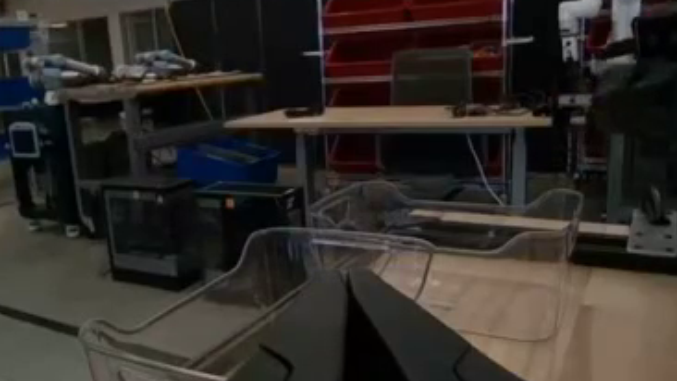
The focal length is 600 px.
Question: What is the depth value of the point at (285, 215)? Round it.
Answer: It's roughly 2.6 metres from the lens.

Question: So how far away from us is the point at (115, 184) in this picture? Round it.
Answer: I'd say 3.1 metres.

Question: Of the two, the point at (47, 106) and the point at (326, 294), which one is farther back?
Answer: The point at (47, 106), I'd say.

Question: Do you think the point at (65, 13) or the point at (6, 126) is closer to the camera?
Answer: The point at (6, 126) is the nearer one.

